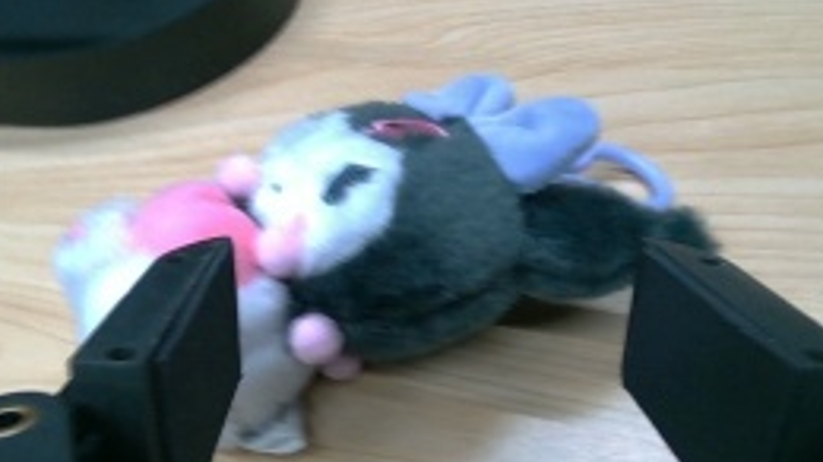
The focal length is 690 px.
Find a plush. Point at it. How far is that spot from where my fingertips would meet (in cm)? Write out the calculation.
Where the fingertips would meet: pixel (429, 302), depth ~ 11.2 cm
Plush: pixel (416, 213), depth ~ 13.7 cm
Forward = object depth - fingertip depth = 13.7 - 11.2 = 2.5 cm
Right of the fingertips ~ -0.1 cm
Down from the fingertips ~ -1.6 cm
Straight-line distance = sqrt(forward**2 + right**2 + down**2) = sqrt(2.5**2 + (-0.1)**2 + (-1.6)**2) = 3.0 cm
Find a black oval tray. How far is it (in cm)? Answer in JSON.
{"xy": [42, 4], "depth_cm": 32.8}
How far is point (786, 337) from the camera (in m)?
0.07
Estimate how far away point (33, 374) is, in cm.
18.4
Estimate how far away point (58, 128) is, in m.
0.26
